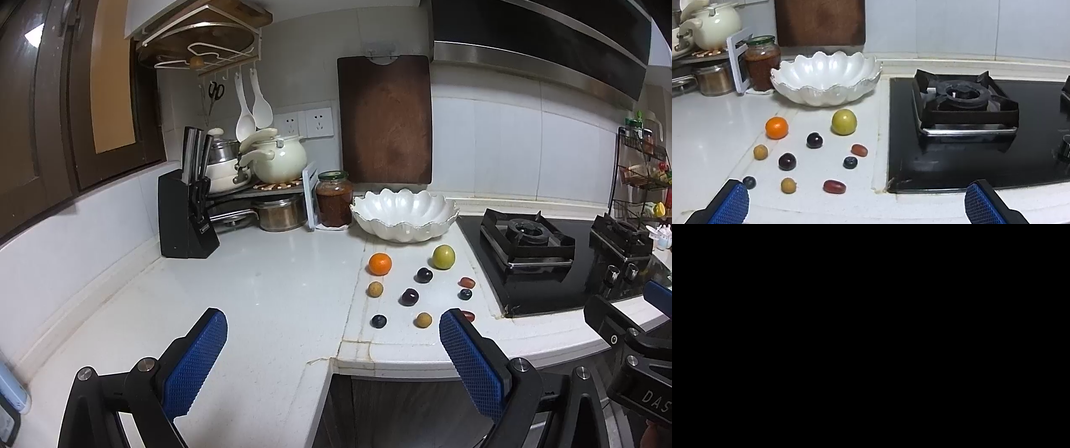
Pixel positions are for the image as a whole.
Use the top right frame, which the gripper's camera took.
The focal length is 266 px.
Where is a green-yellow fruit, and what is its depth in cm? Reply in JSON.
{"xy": [843, 122], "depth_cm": 48.3}
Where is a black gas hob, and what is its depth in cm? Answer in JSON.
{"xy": [1017, 124], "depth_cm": 45.1}
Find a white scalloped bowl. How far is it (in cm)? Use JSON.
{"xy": [825, 76], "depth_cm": 75.3}
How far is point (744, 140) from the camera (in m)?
0.49
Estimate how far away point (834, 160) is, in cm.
43.0
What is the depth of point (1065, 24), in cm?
65.1
